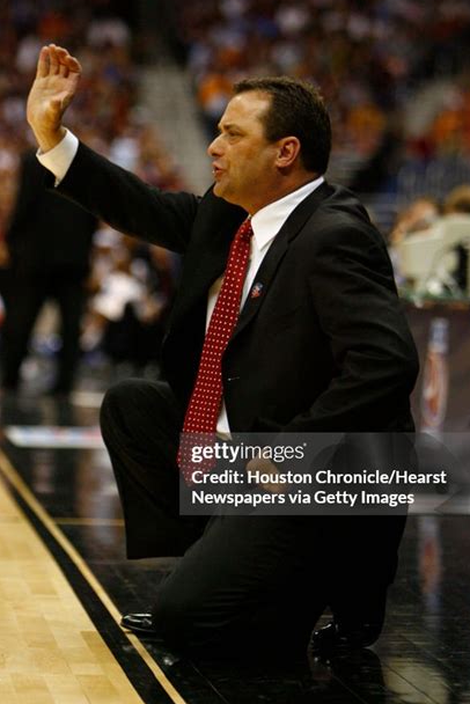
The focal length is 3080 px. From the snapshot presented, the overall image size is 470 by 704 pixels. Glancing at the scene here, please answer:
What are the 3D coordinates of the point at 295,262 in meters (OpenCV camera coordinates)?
(0.16, -0.24, 8.07)

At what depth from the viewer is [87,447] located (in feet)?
59.0

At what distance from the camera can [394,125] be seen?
42.2 m

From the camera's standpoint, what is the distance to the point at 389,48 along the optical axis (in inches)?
1760

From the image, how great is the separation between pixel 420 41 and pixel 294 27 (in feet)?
6.52

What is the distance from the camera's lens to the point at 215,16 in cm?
4548

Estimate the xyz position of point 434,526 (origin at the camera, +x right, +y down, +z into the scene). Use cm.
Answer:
(84, 74, 1299)

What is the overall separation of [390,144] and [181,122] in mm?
3113

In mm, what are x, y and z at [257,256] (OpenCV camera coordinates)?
(62, -262, 8444)

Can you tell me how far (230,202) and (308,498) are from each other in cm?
104

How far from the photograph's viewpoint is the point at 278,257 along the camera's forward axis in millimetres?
8163

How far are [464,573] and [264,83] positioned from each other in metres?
3.11

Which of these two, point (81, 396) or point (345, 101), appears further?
point (345, 101)

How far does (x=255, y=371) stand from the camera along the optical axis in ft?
26.6

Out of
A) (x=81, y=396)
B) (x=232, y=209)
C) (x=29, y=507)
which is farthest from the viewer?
(x=81, y=396)

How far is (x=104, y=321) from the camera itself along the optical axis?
28.9 m

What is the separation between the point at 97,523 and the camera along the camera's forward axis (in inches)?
492

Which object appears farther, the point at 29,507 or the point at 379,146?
the point at 379,146

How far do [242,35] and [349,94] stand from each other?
2623mm

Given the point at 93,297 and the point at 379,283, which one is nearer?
the point at 379,283

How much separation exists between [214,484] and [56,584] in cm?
174

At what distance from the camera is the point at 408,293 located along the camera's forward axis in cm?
1608

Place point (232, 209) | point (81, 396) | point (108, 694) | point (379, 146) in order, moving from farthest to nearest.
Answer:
point (379, 146) > point (81, 396) > point (232, 209) > point (108, 694)
